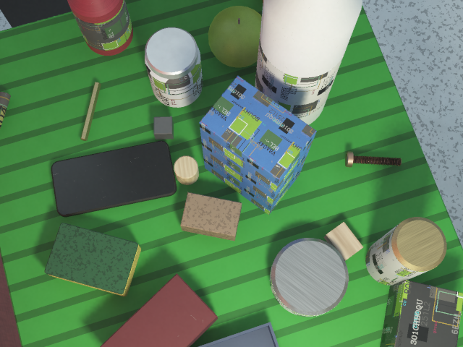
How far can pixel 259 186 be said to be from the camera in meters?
0.691

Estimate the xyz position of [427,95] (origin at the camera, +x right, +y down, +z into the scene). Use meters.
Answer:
(0.494, -0.195, 1.670)

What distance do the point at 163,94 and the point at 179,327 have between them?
0.267 meters

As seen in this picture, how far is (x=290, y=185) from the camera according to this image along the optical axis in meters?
0.772

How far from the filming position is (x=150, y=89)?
2.686 ft

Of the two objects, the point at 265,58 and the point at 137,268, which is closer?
the point at 265,58

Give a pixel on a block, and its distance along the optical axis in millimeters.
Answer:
[343, 241], 752 millimeters

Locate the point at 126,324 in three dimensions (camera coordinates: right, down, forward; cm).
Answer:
(-10.9, 15.7, 69.0)

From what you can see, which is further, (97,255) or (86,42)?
(86,42)

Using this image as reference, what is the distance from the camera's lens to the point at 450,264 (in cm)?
76.3

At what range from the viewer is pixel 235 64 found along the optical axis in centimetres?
79.2

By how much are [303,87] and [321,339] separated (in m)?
0.281

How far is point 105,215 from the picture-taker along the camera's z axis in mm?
776

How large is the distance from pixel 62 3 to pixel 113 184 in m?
0.691

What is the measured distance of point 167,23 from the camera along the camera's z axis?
0.843 metres

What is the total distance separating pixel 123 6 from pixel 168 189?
216 mm

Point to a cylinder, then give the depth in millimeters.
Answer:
(186, 170), 759 millimeters

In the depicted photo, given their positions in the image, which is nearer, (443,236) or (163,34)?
(443,236)

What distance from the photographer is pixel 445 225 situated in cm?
77.5
